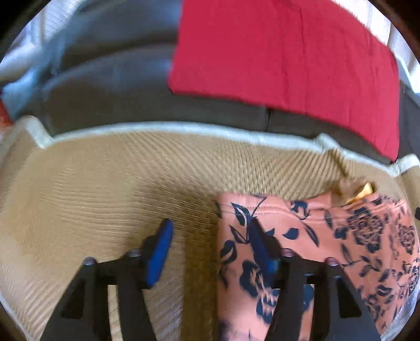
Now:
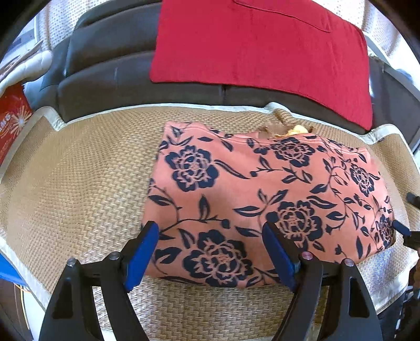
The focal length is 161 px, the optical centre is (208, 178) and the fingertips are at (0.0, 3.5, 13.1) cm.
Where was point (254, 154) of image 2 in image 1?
[335, 240]
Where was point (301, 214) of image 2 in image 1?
[369, 307]
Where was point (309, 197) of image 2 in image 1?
[376, 288]
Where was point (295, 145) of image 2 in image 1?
[369, 221]
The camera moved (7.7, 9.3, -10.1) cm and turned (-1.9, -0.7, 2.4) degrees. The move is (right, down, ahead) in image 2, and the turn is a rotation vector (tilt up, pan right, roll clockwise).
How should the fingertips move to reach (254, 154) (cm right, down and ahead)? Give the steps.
In image 1: (335, 240)
Lens distortion: too large to triangulate
Estimated depth ≈ 22.6 cm
Right of the camera ≈ 6.6 cm
Down from the camera ≈ -3.6 cm
From the fingertips = (right, down, depth) - fingertips = (6.6, -3.6, 22.6) - (0.0, 3.5, 13.1) = (6.6, -7.1, 9.5) cm
Would the fingertips close on that exact spot? no
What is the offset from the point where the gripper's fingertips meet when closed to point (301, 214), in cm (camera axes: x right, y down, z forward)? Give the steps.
In image 1: (369, 307)
Lens distortion: too large to triangulate
Estimated depth ≈ 15.9 cm
Right of the camera ≈ 10.6 cm
Down from the camera ≈ 4.1 cm
From the fingertips = (right, down, depth) - fingertips = (10.6, 4.1, 15.9) - (0.0, 3.5, 13.1) = (10.6, 0.6, 2.8) cm
Would the fingertips close on that exact spot? no
